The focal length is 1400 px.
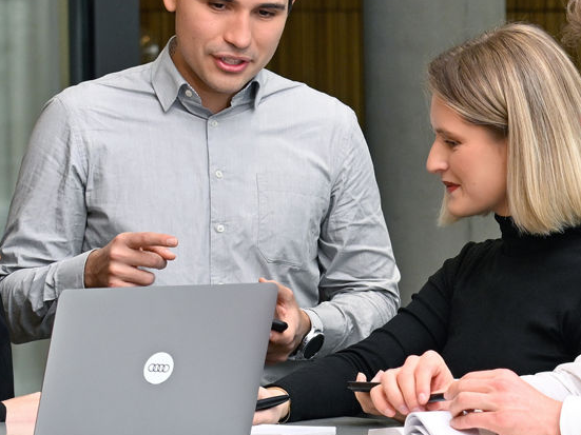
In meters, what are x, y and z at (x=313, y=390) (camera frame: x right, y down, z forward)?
(0.04, 0.31, 2.50)

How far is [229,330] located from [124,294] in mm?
179

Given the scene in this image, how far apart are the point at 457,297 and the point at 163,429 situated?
2.80 ft

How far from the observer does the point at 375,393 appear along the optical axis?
7.15 ft

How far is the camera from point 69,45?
405 centimetres

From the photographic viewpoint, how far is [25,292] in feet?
9.43

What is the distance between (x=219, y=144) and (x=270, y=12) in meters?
0.32

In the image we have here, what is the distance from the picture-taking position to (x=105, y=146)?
119 inches

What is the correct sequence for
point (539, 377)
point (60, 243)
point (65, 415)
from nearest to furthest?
point (65, 415), point (539, 377), point (60, 243)

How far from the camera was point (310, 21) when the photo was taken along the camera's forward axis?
1229cm

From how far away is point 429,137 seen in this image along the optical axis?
7.42 m

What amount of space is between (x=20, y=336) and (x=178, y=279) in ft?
1.22

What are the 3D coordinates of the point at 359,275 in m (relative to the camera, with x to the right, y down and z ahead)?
(0.15, 0.13, 3.16)

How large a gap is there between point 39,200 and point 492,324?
1.06 m

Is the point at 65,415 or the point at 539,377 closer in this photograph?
the point at 65,415

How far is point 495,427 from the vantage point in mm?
1913

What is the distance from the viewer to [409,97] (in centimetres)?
763

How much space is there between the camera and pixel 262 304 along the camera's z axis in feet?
6.32

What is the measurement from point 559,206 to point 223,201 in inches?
35.4

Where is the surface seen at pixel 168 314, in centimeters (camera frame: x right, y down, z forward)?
(-16, 13, 183)

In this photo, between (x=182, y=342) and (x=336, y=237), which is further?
(x=336, y=237)

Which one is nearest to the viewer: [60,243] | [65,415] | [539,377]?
[65,415]

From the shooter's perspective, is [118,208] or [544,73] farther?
[118,208]
